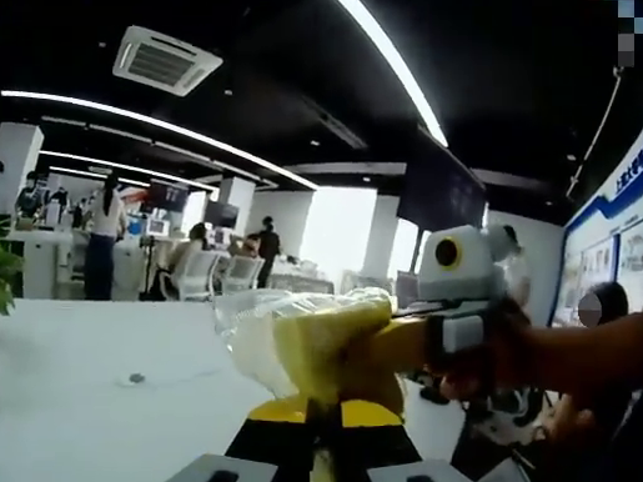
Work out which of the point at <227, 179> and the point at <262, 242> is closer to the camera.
point at <262, 242>

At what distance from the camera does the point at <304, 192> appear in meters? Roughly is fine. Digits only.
4.9

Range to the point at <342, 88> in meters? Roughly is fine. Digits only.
2.3

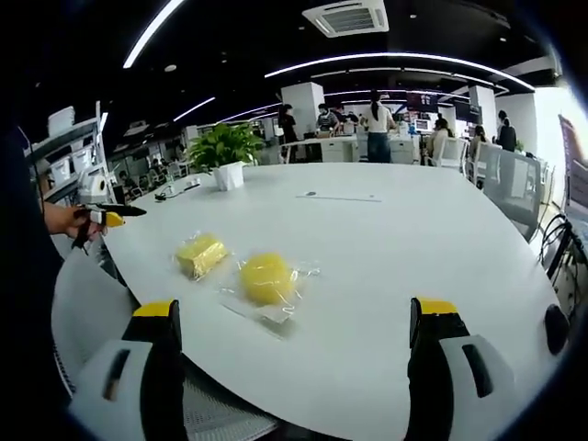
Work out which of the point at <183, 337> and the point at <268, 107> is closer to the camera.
point at <183, 337>

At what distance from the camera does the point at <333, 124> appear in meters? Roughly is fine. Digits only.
4.0

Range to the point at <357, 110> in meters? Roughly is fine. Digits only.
5.1

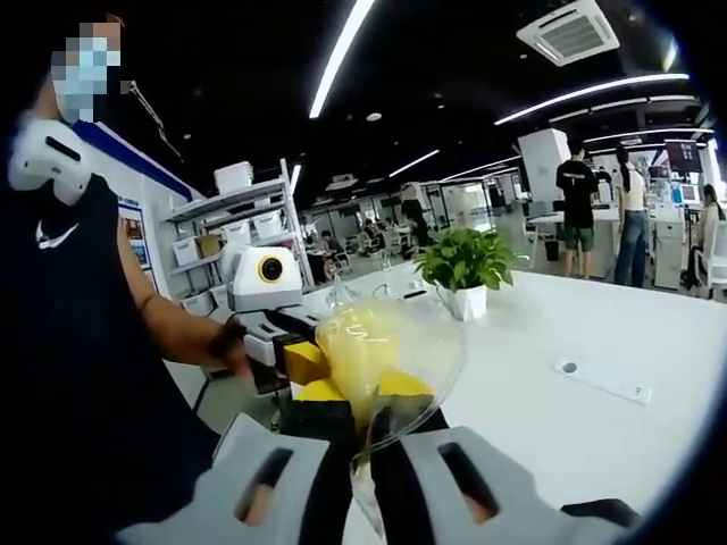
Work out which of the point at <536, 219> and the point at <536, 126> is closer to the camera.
point at <536, 219>

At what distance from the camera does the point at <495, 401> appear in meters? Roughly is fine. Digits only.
0.4

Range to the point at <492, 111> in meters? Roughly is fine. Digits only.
2.9

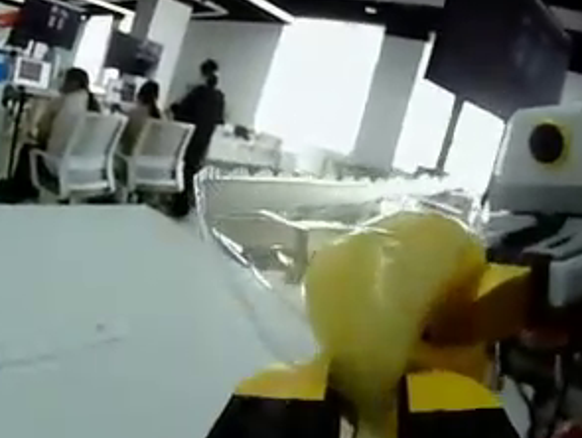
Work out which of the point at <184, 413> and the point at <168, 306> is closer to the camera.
point at <184, 413>

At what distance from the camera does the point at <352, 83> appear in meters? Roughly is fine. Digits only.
3.9

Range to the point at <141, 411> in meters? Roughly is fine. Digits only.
0.4

